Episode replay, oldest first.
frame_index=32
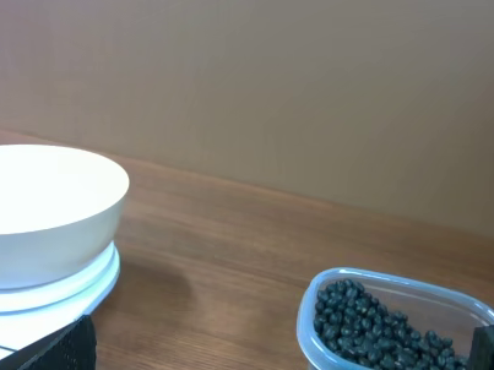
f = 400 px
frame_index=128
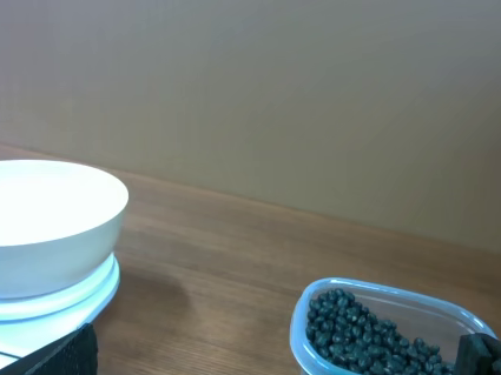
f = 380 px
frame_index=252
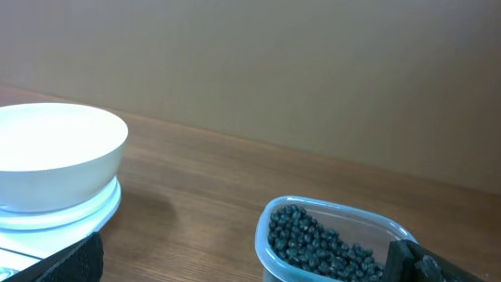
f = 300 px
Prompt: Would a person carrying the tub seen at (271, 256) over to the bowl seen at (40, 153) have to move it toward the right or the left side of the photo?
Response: Left

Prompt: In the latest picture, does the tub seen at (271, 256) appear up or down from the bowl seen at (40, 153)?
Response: Down

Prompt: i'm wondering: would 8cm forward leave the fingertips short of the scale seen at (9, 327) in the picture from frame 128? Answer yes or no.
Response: Yes

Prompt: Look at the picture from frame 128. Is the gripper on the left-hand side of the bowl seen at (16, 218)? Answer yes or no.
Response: No

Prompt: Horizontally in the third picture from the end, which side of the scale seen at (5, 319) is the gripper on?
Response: Right

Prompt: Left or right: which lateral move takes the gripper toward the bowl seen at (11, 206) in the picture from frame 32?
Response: Left

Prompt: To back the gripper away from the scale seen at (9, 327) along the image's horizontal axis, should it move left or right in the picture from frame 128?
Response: Right

